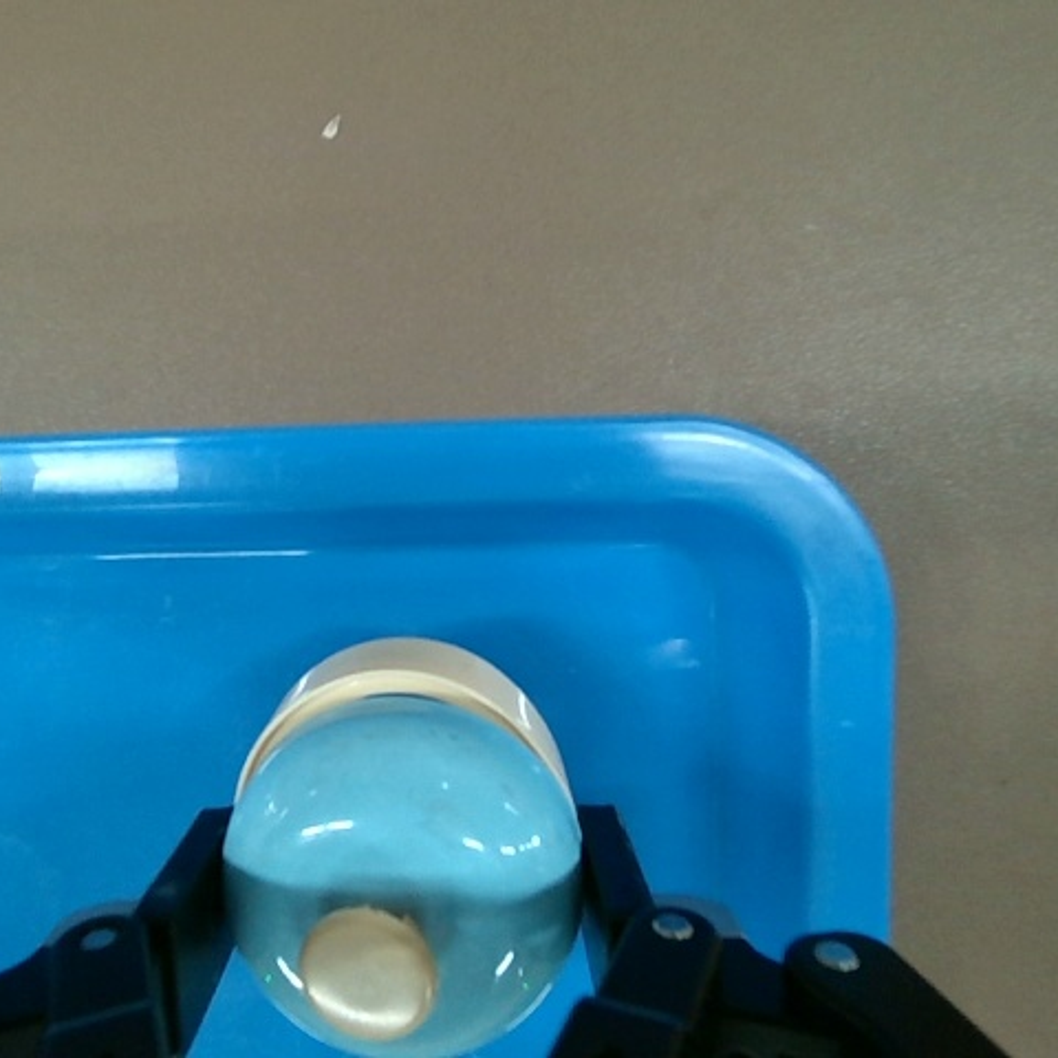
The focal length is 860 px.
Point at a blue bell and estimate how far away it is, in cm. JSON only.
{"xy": [402, 851], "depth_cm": 12.2}
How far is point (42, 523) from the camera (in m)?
0.159
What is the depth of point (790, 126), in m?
0.167
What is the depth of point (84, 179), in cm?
17.8
